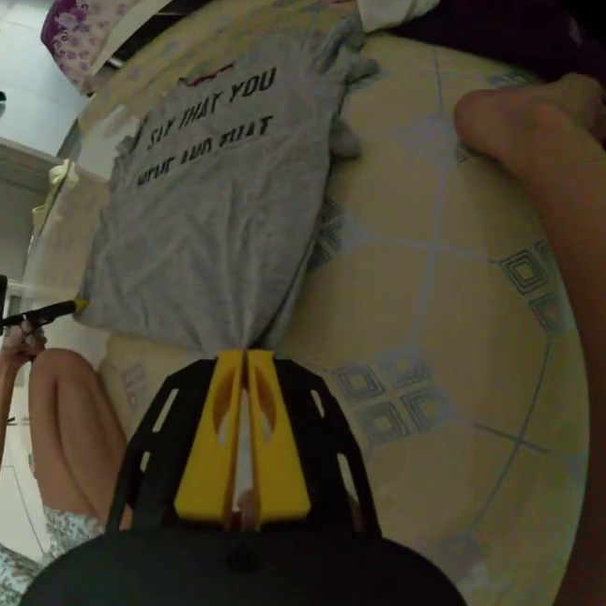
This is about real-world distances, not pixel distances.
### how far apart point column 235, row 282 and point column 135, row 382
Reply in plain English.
About 21.7 centimetres apart.

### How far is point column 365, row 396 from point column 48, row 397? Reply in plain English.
About 45.3 centimetres.

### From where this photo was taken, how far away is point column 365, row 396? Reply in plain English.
It's roughly 19.6 centimetres from the lens.

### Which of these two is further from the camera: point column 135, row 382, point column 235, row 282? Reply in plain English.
Point column 135, row 382 is further away.

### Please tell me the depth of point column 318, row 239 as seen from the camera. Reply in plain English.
Its depth is about 24.5 centimetres.

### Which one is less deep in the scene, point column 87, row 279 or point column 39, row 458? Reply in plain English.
The closer one is point column 39, row 458.

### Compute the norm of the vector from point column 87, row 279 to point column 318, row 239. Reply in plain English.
About 48.7 centimetres, straight-line.

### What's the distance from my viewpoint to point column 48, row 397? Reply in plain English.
Somewhere near 26.8 centimetres.

